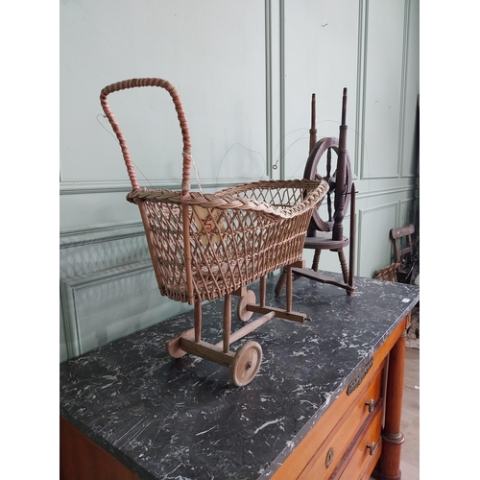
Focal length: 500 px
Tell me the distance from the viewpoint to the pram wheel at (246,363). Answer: It's 3 feet away.
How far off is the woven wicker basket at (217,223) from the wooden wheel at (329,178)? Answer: The distance is about 2 feet.
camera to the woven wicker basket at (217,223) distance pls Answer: Roughly 3 feet.
